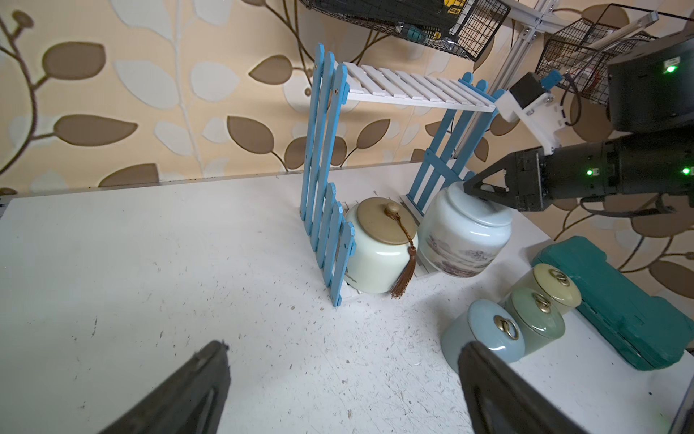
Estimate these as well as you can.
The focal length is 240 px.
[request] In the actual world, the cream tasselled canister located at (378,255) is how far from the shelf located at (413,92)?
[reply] 0.217 meters.
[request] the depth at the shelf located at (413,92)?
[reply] 0.331 meters.
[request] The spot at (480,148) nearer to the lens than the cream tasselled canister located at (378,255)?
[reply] No.
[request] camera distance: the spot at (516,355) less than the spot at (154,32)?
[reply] Yes.
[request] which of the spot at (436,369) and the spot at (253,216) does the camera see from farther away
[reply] The spot at (253,216).
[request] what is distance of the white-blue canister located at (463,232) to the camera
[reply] 0.346 meters.
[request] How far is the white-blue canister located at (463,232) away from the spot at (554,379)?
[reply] 0.287 meters.
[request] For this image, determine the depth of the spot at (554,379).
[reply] 0.392 meters.
